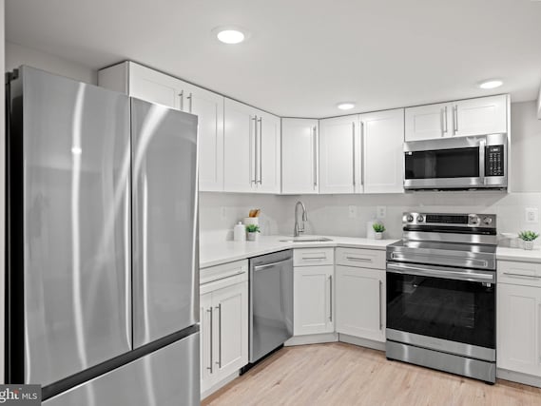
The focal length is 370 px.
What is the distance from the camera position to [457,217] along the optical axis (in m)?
3.31

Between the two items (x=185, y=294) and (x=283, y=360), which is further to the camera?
(x=283, y=360)

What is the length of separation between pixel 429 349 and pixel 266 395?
4.42 feet

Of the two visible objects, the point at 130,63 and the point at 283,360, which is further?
the point at 283,360

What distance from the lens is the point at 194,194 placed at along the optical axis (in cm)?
187

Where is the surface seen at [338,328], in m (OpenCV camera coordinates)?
(0.63, 1.16, 3.40)

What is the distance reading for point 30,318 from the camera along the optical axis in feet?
4.00

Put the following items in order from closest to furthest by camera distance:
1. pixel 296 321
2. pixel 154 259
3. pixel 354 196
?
pixel 154 259 < pixel 296 321 < pixel 354 196

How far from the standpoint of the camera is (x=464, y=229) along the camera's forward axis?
3284 mm

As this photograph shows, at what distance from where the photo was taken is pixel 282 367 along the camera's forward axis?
2.95 m

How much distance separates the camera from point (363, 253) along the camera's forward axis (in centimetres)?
326

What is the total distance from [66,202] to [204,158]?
5.24 feet

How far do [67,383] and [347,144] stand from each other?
121 inches

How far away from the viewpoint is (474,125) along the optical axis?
120 inches

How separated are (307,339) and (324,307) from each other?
35 centimetres

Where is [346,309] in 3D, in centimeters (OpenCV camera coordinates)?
(70, 97, 336)

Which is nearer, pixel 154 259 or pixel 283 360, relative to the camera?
pixel 154 259

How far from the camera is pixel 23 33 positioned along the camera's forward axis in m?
1.97

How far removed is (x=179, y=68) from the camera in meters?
2.45

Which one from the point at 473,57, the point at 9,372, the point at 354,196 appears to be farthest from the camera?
the point at 354,196

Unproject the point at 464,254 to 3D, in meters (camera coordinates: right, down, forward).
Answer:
(1.47, 0.39, 2.76)

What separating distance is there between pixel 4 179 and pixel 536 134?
3694 millimetres

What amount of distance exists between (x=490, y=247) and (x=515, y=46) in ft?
5.28
